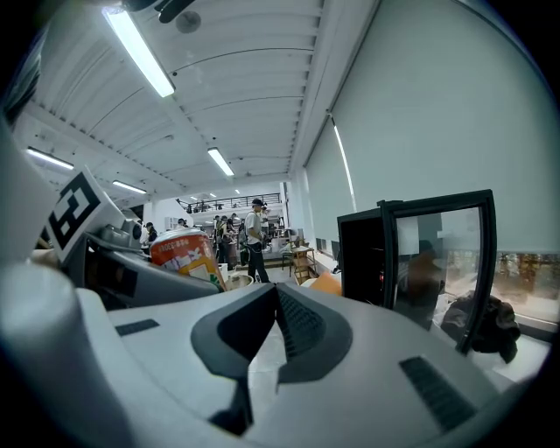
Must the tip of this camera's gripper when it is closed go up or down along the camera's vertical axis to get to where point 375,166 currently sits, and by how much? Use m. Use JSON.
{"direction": "up", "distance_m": 0.543}

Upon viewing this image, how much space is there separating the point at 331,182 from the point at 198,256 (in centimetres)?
212.0

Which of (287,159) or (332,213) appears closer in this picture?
(332,213)

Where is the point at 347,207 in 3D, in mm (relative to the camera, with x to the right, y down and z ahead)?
(864, -180, 1542)

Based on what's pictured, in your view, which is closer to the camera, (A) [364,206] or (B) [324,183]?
(A) [364,206]

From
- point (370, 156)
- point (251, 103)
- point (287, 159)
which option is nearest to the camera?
point (370, 156)

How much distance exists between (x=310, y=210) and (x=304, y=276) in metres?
1.578

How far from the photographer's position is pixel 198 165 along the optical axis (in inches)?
115.93

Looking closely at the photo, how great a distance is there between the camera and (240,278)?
1.521 metres

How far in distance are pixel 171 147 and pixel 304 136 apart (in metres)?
2.652

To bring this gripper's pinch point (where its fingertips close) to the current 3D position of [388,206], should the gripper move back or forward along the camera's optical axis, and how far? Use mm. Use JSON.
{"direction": "forward", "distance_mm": 200}

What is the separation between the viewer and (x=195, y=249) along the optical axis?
10.6cm

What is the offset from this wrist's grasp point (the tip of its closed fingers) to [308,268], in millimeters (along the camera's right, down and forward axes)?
(557, 808, 2249)

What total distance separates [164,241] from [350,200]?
5.573 feet

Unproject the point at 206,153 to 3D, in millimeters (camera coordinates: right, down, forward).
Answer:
(-1629, -1536, 2544)

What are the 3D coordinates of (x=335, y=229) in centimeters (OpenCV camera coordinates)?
(88.1, 11.8, 195.8)

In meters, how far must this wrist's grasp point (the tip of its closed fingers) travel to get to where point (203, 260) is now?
0.064

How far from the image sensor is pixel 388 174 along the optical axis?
2.766ft

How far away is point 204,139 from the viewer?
6.954 feet

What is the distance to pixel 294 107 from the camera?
1680mm

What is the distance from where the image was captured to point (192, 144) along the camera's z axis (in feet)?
7.068

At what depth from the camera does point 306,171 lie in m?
3.161

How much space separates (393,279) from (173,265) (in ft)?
1.551

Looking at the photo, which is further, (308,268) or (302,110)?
(308,268)

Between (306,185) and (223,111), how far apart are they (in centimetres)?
238.2

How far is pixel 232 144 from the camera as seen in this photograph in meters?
2.452

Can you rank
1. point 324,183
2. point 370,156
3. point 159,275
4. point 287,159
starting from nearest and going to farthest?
point 159,275 < point 370,156 < point 324,183 < point 287,159
